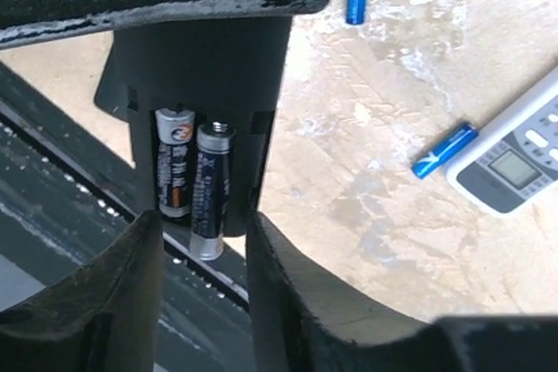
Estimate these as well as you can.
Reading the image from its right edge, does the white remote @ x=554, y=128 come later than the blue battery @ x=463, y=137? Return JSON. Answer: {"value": "no"}
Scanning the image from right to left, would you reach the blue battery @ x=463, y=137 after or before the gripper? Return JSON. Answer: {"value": "before"}
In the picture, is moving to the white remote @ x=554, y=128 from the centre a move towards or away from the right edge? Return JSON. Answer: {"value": "towards"}
